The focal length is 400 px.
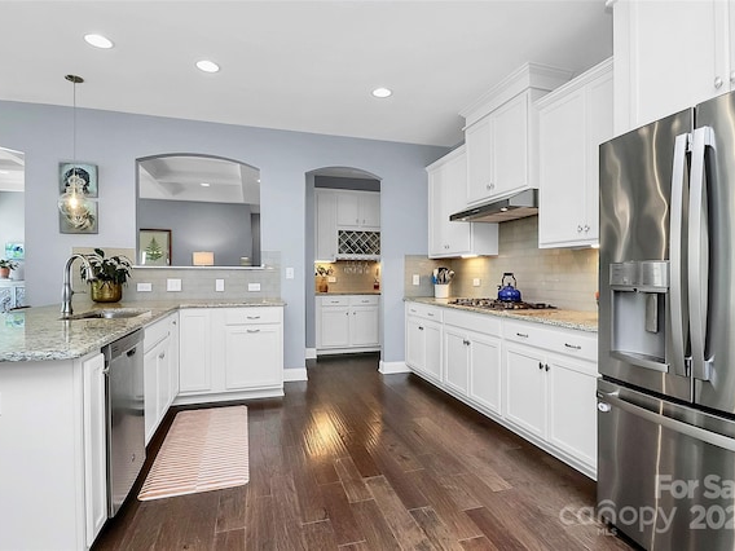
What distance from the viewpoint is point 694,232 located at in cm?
137

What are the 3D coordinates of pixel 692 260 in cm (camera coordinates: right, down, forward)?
(113, -5, 137)

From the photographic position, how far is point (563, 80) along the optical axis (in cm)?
302

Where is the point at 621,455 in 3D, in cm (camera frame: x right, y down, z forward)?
(110, 78, 172)

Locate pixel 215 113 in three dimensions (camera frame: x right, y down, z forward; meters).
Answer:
(-1.45, -1.55, 3.87)

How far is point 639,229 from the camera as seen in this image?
1.62m

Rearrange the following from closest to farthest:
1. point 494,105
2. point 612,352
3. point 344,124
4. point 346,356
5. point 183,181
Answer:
point 612,352 → point 494,105 → point 344,124 → point 346,356 → point 183,181

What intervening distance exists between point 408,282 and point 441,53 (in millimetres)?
2546

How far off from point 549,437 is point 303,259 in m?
2.88

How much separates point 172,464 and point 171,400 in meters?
0.83

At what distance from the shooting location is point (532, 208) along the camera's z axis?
313 centimetres

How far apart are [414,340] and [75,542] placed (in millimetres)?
3362

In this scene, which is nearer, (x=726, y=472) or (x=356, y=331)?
(x=726, y=472)

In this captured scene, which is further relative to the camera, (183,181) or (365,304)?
(183,181)

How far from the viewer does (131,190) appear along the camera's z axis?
392 cm

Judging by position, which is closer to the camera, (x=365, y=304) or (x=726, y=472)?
(x=726, y=472)

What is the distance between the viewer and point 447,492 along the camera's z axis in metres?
2.11

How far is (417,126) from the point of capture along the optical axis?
13.7 ft

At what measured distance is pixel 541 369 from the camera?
2480mm

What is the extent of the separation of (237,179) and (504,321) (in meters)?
5.91

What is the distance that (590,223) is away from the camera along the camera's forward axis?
2.44 meters

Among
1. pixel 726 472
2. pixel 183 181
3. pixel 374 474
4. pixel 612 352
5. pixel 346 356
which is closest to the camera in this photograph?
pixel 726 472

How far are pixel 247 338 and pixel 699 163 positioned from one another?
130 inches
